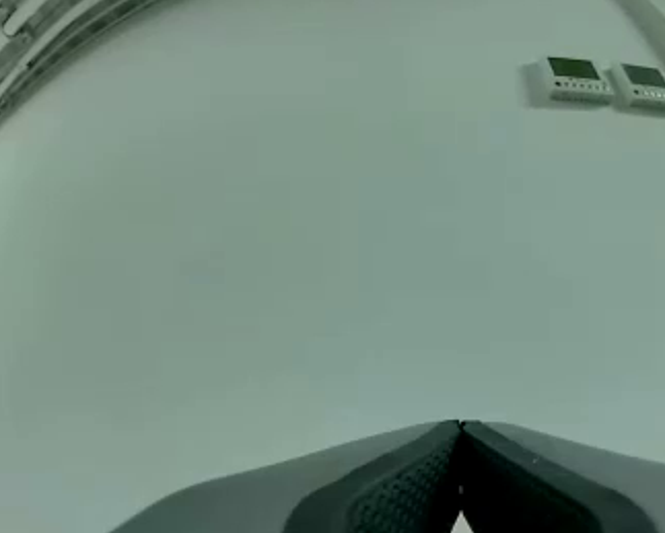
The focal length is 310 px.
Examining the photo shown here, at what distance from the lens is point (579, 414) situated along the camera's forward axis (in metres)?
0.172

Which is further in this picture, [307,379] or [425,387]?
[307,379]

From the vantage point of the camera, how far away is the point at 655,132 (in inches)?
8.85

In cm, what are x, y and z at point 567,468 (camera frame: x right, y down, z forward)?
(5.2, 5.1, 5.2)

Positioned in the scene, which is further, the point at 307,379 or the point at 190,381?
the point at 190,381

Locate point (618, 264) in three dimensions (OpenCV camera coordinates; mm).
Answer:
(249, -3, 197)

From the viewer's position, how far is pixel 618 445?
0.149 meters

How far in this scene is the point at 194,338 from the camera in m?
0.325

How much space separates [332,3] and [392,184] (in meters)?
0.518

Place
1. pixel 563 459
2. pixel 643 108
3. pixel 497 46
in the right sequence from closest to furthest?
pixel 563 459 → pixel 643 108 → pixel 497 46

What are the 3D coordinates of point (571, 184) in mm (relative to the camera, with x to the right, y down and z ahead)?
(231, -88, 242)

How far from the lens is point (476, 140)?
0.299 m

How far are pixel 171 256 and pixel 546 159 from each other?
0.436m

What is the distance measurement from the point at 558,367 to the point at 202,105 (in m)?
0.608

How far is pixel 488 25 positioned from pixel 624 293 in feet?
1.538

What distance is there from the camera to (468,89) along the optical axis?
13.17 inches

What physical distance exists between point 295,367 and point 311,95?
0.348 m

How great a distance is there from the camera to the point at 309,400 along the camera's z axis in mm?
259

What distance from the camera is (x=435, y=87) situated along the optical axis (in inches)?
13.85

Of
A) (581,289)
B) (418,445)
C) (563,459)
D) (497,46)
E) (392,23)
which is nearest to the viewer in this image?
(563,459)

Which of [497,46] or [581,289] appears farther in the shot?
[497,46]

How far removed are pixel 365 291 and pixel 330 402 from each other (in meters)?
0.098

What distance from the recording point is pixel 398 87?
1.215 ft
